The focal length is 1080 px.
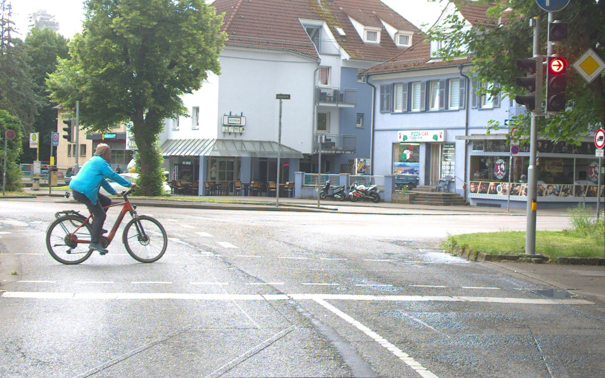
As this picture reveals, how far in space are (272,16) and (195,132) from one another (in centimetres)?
864

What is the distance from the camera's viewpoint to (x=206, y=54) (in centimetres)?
4552

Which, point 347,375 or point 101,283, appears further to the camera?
point 101,283

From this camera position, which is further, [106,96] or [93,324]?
[106,96]

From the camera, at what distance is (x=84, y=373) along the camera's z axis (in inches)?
308

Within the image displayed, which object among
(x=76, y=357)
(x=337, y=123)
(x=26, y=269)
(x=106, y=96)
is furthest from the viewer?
(x=337, y=123)

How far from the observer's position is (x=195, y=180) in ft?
222

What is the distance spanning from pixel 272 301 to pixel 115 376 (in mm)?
4301

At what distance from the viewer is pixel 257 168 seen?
64629 millimetres

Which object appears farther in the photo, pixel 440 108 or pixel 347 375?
pixel 440 108

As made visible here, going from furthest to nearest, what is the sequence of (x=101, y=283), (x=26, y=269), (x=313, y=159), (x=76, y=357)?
(x=313, y=159) → (x=26, y=269) → (x=101, y=283) → (x=76, y=357)

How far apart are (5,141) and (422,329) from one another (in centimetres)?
4288

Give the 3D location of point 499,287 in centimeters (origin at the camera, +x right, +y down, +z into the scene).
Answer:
(265, 136, 1440)

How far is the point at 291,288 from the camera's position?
44.3ft

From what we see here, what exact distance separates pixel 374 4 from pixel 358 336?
65314 mm

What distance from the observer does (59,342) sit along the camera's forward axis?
30.0 feet

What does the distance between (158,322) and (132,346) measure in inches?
50.2

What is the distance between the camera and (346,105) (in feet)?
218

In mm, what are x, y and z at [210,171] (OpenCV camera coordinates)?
(-5411, -837, 65218)

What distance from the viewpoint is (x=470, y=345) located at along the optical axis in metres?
9.34

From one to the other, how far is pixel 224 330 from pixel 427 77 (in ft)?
166

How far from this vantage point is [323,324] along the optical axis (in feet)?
34.4

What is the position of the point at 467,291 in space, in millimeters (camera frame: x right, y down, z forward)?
(2131, 1344, 13757)
